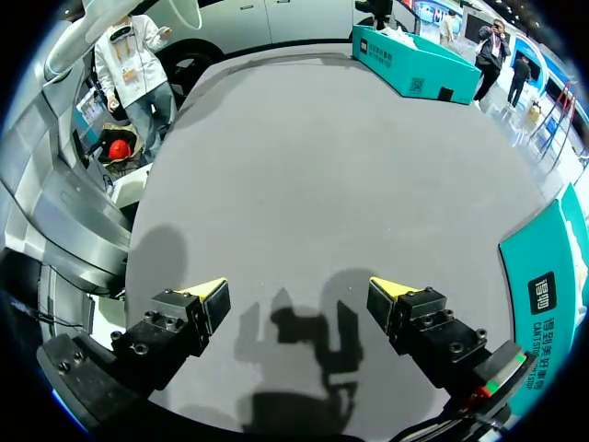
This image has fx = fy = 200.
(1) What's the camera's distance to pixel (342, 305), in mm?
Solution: 190 millimetres
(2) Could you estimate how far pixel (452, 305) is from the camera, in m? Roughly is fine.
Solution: 0.16 metres
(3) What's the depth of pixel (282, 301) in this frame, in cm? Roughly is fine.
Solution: 20 centimetres
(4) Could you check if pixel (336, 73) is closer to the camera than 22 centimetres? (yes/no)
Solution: no
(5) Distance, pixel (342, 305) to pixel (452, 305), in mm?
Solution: 146 millimetres
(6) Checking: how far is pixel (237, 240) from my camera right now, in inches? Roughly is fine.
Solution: 9 inches
